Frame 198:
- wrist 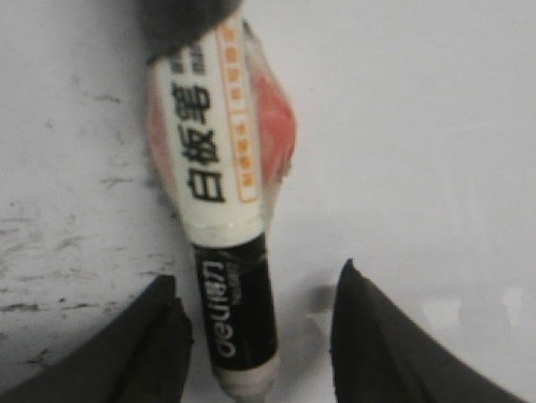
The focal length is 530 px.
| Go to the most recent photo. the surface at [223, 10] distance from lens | 8.2 centimetres |
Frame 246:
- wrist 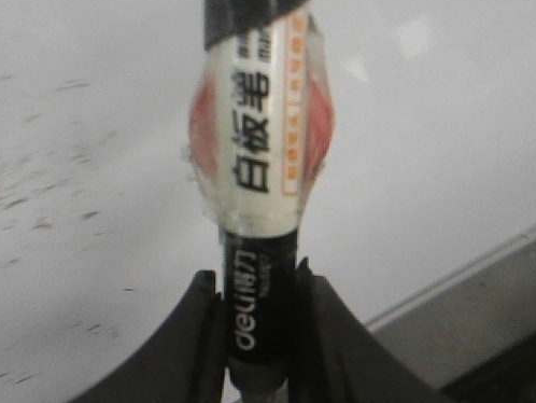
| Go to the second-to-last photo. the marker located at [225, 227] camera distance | 9.5 centimetres |
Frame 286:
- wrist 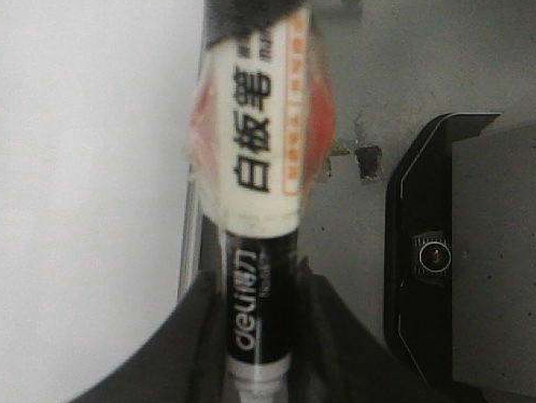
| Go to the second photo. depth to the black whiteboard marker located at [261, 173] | 9.7 centimetres |
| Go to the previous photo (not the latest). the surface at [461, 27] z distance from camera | 25.0 centimetres |
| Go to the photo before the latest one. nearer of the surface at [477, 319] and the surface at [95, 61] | the surface at [95, 61] |
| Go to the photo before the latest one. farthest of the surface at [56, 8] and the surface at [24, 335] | the surface at [24, 335] |
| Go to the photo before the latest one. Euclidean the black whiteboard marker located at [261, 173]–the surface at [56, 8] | 12.4 centimetres |
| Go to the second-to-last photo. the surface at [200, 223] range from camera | 26.7 centimetres |
